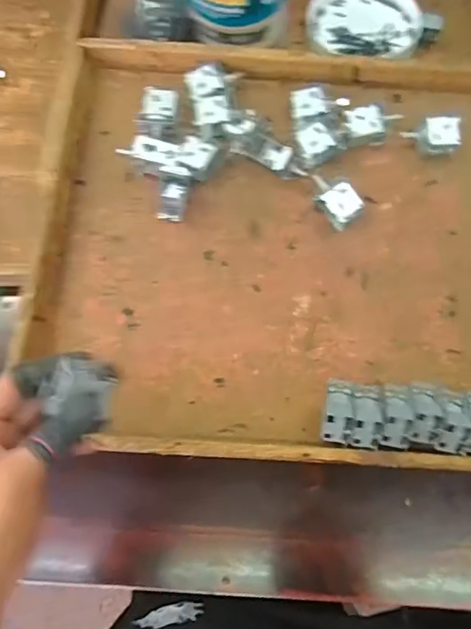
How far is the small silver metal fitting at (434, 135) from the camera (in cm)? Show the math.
Endpoints: (399, 134), (461, 129)
Physical size ≈ 6.3 cm
Apparent size = sqrt((461 - 399)^2 + (134 - 129)^2) = 62 px
Focal length ≈ 500 px
Distance from the camera = focal length * physical size / apparent size = 500 * 6.3 / 62 = 50.8 cm
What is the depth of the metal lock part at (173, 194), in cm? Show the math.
Endpoints: (175, 165), (174, 222)
Physical size ≈ 5.4 cm
Apparent size = sqrt((175 - 174)^2 + (222 - 165)^2) = 57 px
Distance from the camera = focal length * physical size / apparent size = 500 * 5.4 / 57 = 47.4 cm
